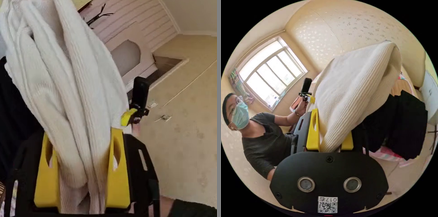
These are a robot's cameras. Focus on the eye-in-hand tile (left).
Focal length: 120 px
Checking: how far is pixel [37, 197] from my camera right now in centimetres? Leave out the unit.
4.9
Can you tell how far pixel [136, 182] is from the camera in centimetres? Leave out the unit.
7.0
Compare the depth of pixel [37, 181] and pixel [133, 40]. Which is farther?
pixel [133, 40]
